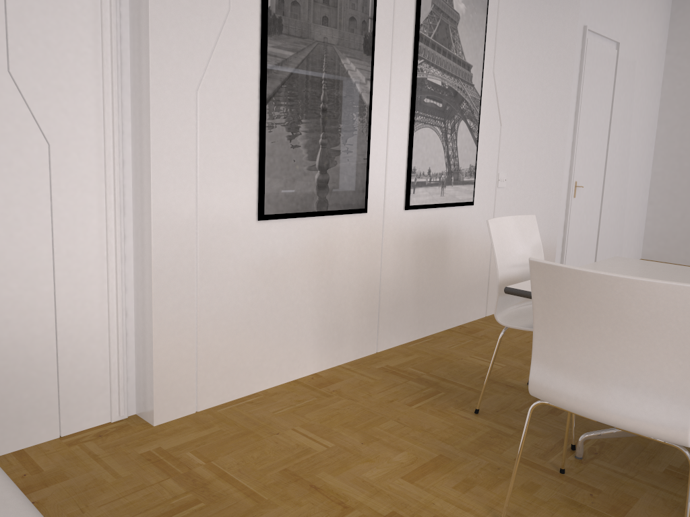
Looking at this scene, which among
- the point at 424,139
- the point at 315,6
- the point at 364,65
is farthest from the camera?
the point at 424,139

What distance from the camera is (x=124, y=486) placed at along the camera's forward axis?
2154 mm

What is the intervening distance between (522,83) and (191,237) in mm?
3029

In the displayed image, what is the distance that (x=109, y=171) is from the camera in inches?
97.1

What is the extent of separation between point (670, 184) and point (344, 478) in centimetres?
669

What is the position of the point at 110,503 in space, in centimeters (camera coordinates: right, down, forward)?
(-81, 88, 205)

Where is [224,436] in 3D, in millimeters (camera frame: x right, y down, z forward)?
(-514, 815, 2551)

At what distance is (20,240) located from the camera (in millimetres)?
2271

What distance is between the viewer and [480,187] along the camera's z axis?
169 inches

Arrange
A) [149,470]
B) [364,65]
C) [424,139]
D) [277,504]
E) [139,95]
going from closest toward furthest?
[277,504], [149,470], [139,95], [364,65], [424,139]

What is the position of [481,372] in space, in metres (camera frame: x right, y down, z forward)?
(0.78, 0.73, 3.42)

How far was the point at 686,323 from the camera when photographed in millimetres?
1563

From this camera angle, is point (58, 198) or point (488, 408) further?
point (488, 408)

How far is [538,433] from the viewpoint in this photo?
8.83ft

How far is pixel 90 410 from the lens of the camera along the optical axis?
2.57 metres

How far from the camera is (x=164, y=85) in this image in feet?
7.98

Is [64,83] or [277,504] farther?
[64,83]

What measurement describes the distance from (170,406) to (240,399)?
1.24ft

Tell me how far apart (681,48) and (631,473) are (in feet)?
21.2

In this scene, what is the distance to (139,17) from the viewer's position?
94.4 inches

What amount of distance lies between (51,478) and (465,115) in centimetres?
314

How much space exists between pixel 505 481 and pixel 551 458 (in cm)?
31

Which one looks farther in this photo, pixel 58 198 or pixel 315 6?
pixel 315 6
